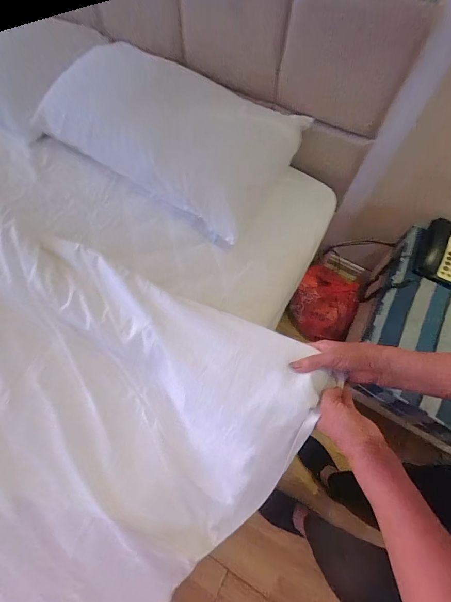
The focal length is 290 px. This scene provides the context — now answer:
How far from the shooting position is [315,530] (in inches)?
32.05

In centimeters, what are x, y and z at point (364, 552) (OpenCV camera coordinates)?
(36.2, 65.7, 75.9)

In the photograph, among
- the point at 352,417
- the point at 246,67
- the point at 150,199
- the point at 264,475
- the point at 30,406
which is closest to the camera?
the point at 352,417

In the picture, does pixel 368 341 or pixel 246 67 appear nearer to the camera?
pixel 368 341

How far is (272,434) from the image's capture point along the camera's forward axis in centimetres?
42.7

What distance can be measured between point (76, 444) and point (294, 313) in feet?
2.723

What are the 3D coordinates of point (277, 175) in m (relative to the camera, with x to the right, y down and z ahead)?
(0.164, -0.397, 0.917)

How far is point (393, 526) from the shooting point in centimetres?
29.0

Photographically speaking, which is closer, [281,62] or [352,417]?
[352,417]

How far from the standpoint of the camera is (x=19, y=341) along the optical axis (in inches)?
21.28

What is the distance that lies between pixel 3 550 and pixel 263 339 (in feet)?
1.553

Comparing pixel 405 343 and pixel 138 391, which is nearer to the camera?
pixel 138 391

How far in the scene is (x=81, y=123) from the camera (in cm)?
74.2

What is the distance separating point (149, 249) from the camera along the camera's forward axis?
2.360 feet

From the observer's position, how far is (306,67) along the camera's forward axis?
0.780 metres

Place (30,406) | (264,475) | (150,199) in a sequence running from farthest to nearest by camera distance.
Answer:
(150,199) > (30,406) > (264,475)

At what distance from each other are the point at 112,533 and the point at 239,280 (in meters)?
0.535

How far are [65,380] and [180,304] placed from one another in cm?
25.0

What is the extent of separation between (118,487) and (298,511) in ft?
2.006

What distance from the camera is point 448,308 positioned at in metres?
0.792

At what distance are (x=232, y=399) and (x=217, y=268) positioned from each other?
36.8 cm

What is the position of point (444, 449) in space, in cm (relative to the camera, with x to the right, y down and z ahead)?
(64.3, 43.8, 85.5)

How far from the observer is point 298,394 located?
1.383 feet
